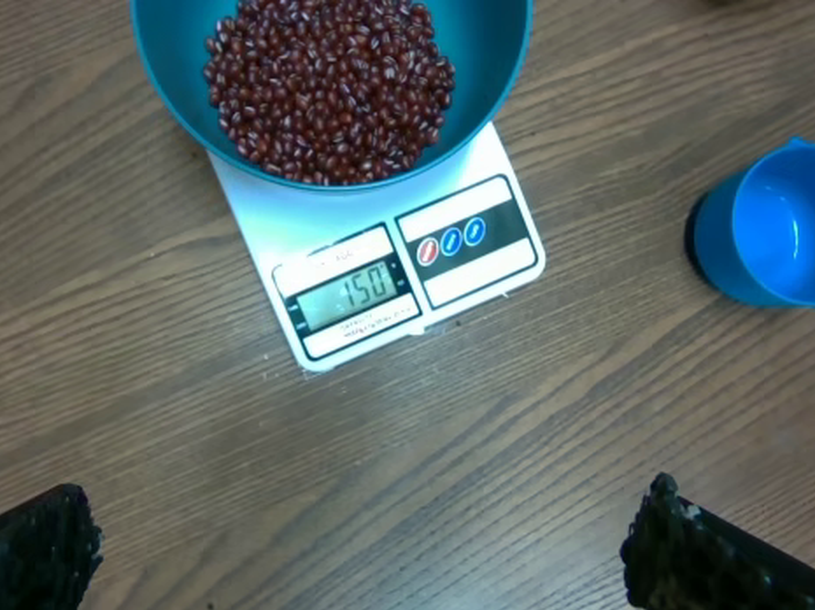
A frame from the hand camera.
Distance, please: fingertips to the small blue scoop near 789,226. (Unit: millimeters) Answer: 374 millimeters
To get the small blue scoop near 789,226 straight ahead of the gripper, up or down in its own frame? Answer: down
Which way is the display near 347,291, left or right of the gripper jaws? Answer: left
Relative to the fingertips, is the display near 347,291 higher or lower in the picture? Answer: higher
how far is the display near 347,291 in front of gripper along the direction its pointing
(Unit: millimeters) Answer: 219 millimeters
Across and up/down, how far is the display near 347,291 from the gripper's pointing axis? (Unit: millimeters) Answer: left: 14 millimeters and down: 54 millimeters
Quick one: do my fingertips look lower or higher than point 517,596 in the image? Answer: higher
